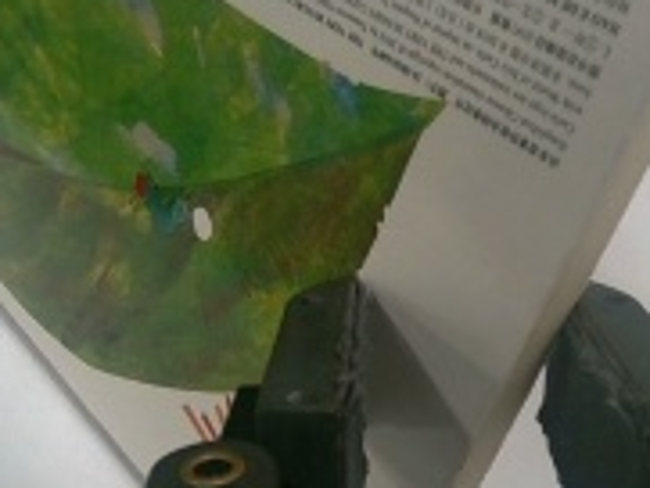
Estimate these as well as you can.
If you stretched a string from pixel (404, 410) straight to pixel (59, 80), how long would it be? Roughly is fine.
Approximately 11 centimeters.
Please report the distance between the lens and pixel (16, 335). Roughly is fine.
Approximately 20 centimeters.
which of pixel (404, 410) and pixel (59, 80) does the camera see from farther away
Pixel (59, 80).
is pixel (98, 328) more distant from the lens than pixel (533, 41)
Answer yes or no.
Yes.
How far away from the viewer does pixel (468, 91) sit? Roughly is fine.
Approximately 8 centimeters.
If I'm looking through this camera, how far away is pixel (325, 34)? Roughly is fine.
Approximately 10 centimeters.
